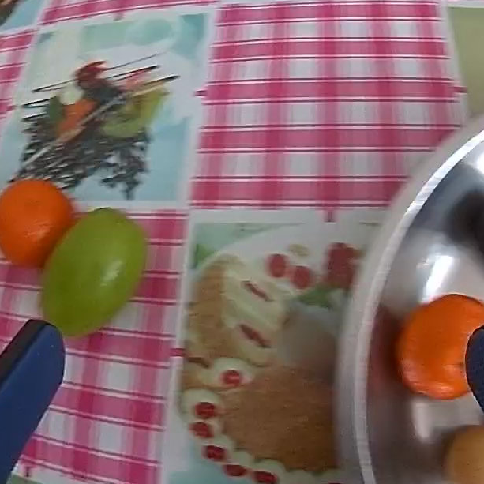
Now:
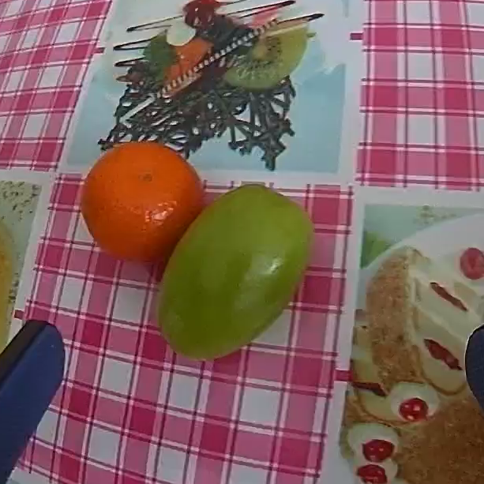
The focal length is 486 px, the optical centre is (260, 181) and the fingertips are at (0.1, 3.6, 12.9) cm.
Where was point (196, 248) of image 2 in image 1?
[63, 257]
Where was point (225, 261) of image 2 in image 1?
[83, 267]
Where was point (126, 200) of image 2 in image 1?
[18, 222]
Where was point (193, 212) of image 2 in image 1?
[63, 230]
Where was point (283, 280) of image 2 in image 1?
[124, 280]
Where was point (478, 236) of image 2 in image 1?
[282, 244]
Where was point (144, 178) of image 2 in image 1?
[30, 205]
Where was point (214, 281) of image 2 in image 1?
[75, 282]
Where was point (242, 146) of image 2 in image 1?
[110, 182]
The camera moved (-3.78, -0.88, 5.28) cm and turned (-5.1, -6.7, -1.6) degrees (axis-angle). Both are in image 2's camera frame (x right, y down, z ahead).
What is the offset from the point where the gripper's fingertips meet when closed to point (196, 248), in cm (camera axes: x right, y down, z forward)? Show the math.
Same point in image 1: (63, 257)
Lens distortion: too large to triangulate
Depth ≈ 13.1 cm
Right of the camera = (x − centre x) × depth / focal length = (196 − 260) × 13.1 / 486 = -1.7 cm
Down from the camera = (y − centre y) × depth / focal length = (248 − 181) × 13.1 / 486 = 1.8 cm
Offset = (right, down, depth) − fingertips = (-1.7, 1.8, 13.1) − (0.1, 3.6, 12.9) = (-1.8, -1.8, 0.2) cm
Between the fingers? maybe
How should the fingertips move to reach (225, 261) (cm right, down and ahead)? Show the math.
Same point in image 1: (83, 267)
Lens distortion: too large to triangulate
Depth ≈ 12.8 cm
Right of the camera = (x − centre x) × depth / focal length = (225 − 260) × 12.8 / 486 = -0.9 cm
Down from the camera = (y − centre y) × depth / focal length = (261 − 181) × 12.8 / 486 = 2.1 cm
Offset = (right, down, depth) − fingertips = (-0.9, 2.1, 12.8) − (0.1, 3.6, 12.9) = (-1.0, -1.5, -0.1) cm
Between the fingers? maybe
